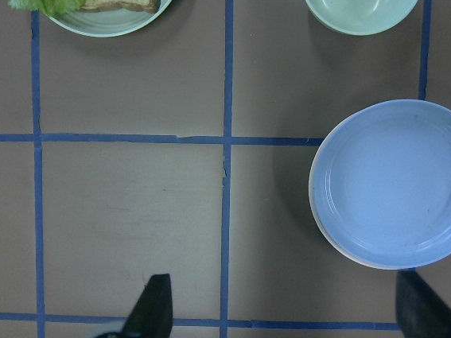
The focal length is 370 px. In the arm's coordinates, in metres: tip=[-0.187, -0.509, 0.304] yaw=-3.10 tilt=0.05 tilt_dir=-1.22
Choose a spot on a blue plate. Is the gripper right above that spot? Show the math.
Blue plate: at (402, 178)
Going straight down, the gripper lands at: (266, 179)
Offset right in the image ≈ 0.169 m
Offset up in the image ≈ 0.000 m
Image right, in the arm's axes = (cos(yaw), sin(yaw)) = (cos(-3.10), sin(-3.10)) = (-0.999, -0.042)
Image up, in the arm's axes = (-sin(yaw), cos(yaw)) = (0.042, -0.999)
Move = offset right * image right + offset up * image up = 0.169 * (-0.999, -0.042) + 0.000 * (0.042, -0.999) = (-0.169, -0.007) m
Target = tip + move = (-0.187, -0.509) + (-0.169, -0.007) = (-0.356, -0.516) m
Distance to move = sqrt((-0.169)^2 + (-0.007)^2) = 0.169 m
Lined up (within 0.02 m)? 0.169 >= 0.02, so no
